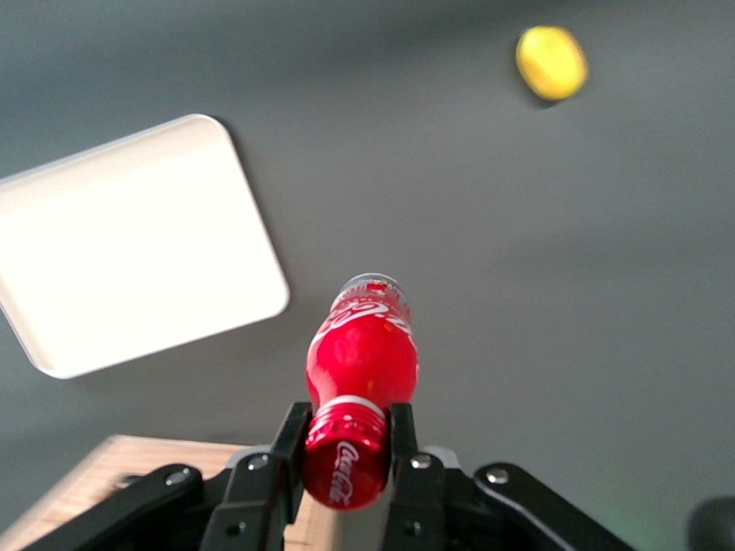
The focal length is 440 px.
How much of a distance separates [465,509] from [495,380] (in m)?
0.523

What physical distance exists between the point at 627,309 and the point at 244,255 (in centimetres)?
49.1

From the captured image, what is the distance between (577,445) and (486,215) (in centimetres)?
35.5

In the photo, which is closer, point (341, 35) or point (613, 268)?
point (341, 35)

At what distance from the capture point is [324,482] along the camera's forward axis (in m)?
0.123

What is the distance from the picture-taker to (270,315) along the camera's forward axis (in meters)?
0.565

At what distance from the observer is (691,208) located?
0.529m

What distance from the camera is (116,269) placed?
22.01 inches

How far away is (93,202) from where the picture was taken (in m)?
0.536

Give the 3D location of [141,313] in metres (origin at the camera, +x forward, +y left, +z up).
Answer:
(0.572, 0.300, -0.049)

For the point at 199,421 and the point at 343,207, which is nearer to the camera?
the point at 343,207

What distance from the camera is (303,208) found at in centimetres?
54.3

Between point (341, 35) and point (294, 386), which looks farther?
point (294, 386)

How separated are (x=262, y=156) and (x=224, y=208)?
0.252 ft

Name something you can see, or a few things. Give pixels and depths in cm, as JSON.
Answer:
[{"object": "bottle", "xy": [363, 356], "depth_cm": 16.6}, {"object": "pale pinkish-white tray", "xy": [126, 276], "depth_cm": 56.1}]

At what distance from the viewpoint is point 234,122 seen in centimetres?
51.9

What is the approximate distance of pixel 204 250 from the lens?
54.7cm

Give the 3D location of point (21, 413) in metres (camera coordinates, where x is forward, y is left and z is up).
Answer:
(0.611, 0.490, -0.192)
